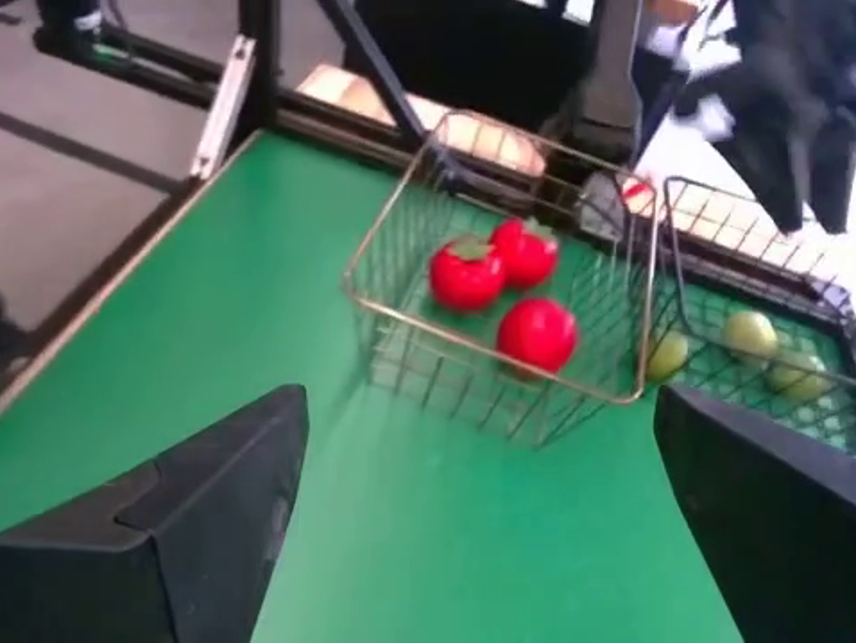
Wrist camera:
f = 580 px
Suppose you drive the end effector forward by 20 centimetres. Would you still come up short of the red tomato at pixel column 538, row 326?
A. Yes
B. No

A

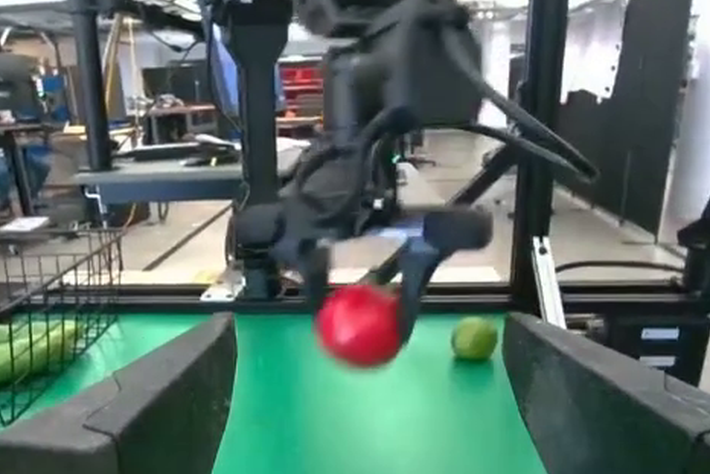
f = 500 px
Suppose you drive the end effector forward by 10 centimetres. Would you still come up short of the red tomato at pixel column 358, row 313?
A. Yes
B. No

A

